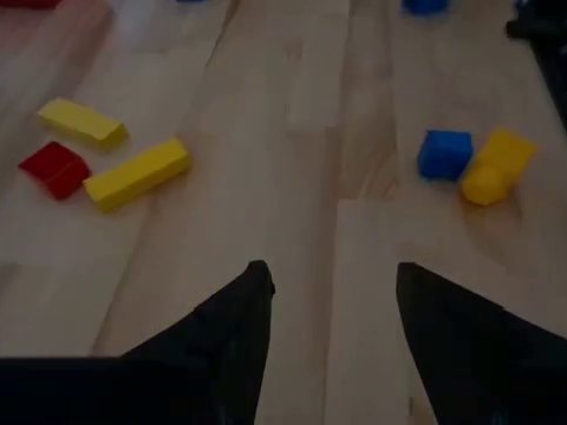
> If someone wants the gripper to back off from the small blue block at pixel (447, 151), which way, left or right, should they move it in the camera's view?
left
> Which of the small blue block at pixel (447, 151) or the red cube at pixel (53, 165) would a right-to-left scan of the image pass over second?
the red cube
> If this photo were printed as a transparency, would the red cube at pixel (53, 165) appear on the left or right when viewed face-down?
right
